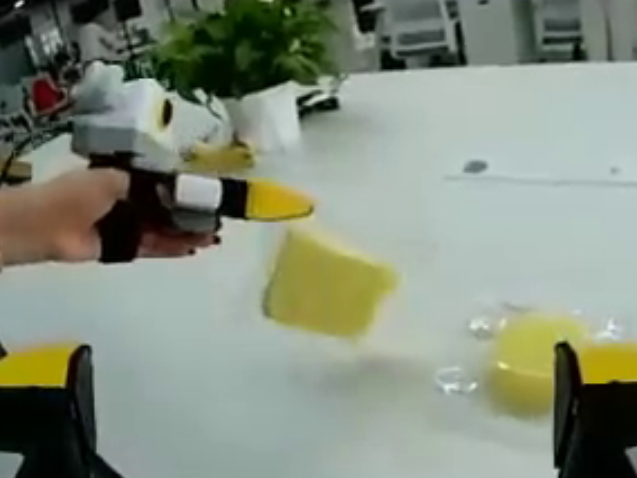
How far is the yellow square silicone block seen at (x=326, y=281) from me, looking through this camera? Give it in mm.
347

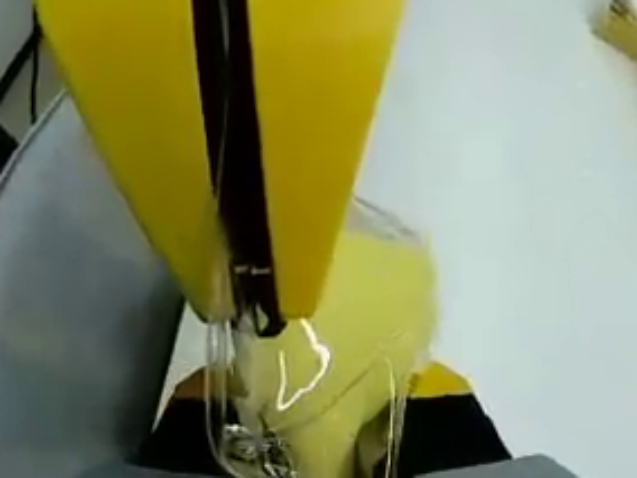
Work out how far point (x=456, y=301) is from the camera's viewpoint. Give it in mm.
431

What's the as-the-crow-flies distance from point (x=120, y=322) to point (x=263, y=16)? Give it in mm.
392

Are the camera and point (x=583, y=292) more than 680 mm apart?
No

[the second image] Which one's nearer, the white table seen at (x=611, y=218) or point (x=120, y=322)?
point (x=120, y=322)

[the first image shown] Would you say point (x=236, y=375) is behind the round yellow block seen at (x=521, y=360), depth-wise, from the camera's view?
Yes

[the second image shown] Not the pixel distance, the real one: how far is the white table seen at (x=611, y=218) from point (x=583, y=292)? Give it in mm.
100

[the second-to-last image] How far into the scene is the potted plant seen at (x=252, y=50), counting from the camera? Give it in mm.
806

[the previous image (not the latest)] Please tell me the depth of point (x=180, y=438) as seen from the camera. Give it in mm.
387

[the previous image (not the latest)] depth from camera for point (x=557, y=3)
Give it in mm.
2722

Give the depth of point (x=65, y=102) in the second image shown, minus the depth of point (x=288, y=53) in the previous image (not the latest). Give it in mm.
-527

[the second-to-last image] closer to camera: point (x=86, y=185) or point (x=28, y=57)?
point (x=86, y=185)

